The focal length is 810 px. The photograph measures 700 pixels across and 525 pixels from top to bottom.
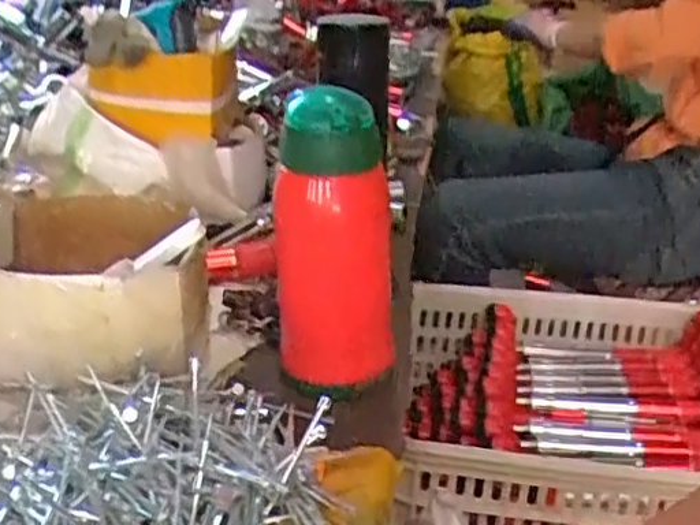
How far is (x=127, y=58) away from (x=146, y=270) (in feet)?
0.971

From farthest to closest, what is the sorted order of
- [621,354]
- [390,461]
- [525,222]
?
[525,222] → [621,354] → [390,461]

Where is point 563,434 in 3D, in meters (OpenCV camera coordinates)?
(0.303, 0.243, 1.148)

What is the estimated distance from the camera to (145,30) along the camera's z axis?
2.491ft

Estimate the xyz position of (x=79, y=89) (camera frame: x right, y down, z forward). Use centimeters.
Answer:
(-25.9, -16.6, 78.9)

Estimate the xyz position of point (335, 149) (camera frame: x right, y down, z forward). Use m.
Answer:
(-0.009, -0.071, 0.512)

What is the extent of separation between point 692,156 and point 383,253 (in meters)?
1.090

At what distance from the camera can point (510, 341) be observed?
1333 mm

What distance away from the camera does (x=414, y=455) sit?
92.4cm

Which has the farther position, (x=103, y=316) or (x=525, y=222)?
(x=525, y=222)

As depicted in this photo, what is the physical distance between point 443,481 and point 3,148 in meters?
0.604

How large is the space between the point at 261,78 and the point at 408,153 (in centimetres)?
35.6

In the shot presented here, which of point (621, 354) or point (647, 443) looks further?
point (621, 354)

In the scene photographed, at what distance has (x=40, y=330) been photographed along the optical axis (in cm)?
57.2

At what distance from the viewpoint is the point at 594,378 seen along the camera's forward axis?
1.238 metres

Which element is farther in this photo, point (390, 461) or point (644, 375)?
point (644, 375)

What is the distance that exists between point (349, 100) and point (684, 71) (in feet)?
3.407

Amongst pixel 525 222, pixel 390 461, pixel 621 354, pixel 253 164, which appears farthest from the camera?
pixel 525 222

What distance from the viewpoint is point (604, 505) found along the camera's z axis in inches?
39.70

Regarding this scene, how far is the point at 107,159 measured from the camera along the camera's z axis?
776 mm

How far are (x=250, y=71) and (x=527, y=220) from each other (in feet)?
1.781

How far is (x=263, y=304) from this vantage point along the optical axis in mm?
659

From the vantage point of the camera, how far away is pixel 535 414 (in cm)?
116.2
